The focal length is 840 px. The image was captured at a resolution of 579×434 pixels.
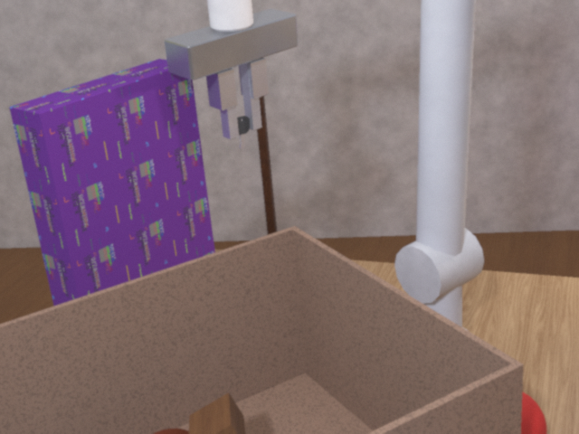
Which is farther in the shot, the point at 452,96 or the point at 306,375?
the point at 306,375

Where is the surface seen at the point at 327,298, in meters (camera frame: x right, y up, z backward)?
(0.035, -0.077, -0.791)

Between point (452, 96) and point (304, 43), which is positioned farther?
point (304, 43)

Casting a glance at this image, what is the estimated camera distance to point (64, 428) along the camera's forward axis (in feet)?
2.449

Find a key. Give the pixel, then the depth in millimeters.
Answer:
(242,128), 1009 millimeters

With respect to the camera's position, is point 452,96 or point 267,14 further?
point 267,14

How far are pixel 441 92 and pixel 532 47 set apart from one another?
2.227 metres

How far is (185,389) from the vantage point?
80.4 cm

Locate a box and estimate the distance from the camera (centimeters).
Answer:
(115, 178), 92.0 centimeters

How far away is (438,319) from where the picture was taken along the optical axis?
643 mm

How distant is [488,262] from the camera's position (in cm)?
287.9

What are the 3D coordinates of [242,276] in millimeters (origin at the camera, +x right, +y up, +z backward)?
(-44, -56, -798)

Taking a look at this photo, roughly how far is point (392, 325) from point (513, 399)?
5.56 inches

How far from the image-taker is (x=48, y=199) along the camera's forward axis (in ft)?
2.879

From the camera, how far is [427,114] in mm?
739

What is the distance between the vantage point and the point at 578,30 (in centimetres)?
275.8

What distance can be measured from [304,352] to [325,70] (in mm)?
2128

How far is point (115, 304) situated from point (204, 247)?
1.077 feet

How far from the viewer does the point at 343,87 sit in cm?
291.1
